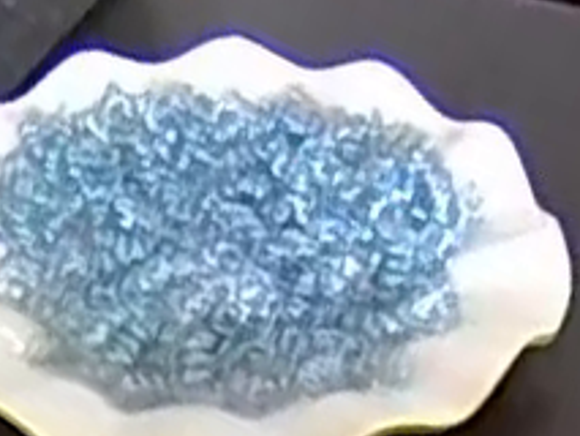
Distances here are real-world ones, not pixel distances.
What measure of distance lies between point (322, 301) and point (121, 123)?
96 millimetres

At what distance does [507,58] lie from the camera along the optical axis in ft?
2.135

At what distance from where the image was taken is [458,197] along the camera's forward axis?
486 mm

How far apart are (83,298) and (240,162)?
0.233 ft

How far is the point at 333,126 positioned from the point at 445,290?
0.074m

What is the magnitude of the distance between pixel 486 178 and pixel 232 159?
75 mm

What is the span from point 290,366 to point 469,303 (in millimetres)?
51

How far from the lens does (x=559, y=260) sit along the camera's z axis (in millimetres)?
456

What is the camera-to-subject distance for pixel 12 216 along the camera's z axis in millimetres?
484

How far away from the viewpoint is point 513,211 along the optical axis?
0.487 metres

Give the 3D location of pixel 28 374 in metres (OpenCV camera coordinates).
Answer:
(-0.069, 0.041, 0.436)

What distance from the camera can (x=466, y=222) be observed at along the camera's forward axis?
19.02 inches

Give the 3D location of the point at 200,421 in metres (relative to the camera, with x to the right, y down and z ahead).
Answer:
(-0.023, 0.052, 0.425)

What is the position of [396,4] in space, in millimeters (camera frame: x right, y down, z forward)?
(40, -82, 650)

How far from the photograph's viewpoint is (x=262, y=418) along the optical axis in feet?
1.399

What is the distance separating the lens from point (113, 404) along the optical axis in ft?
1.406

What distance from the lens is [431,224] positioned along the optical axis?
47.5cm

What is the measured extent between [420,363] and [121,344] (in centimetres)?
7.9
